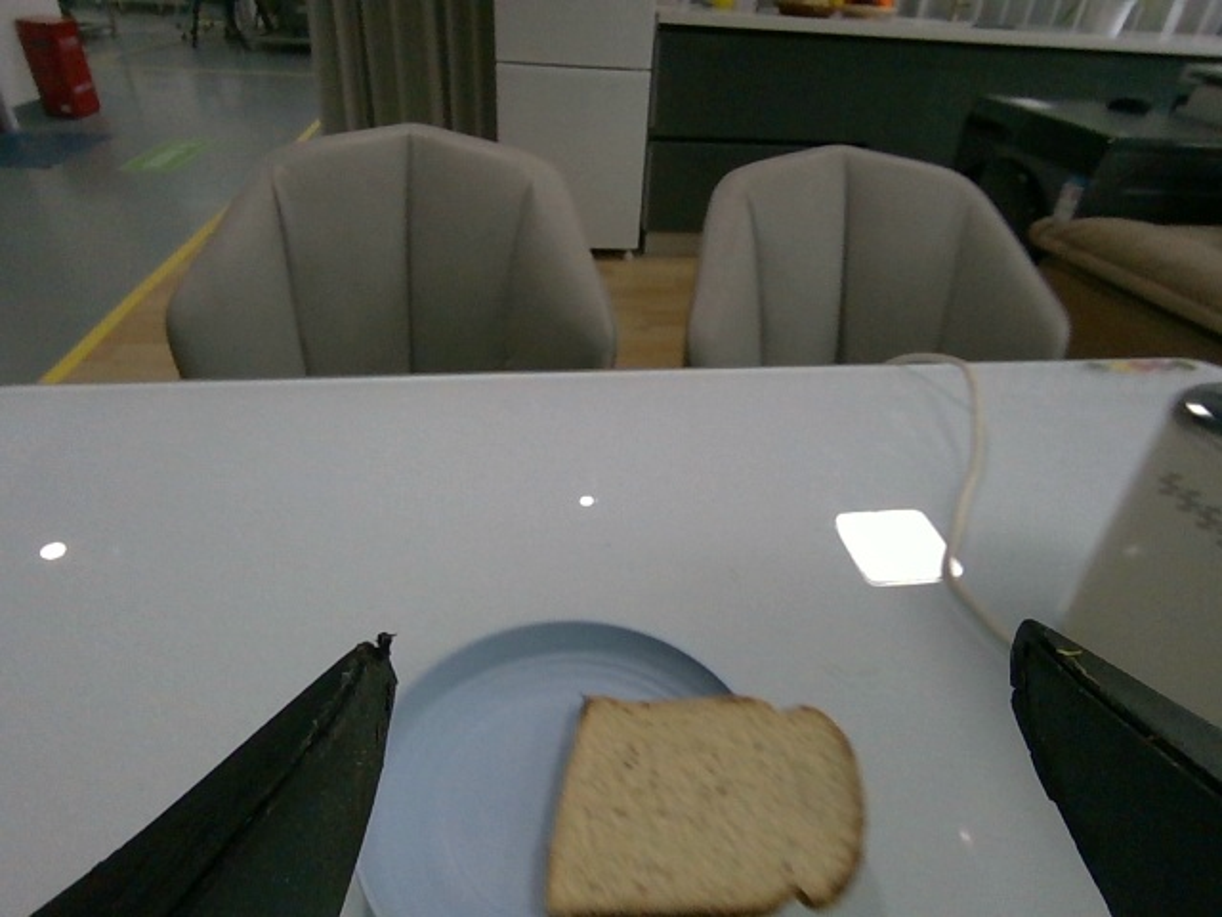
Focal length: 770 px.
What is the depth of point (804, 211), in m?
0.920
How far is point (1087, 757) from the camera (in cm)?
8.4
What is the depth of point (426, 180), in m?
0.866
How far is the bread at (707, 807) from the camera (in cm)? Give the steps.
True size ≈ 13.2 cm
Opposite edges: (560, 807), (862, 807)
Size in pixels = 862 - 560 = 302 px
Distance = focal length × true size / size in pixels = 770 × 13.2 / 302 = 33.7 cm
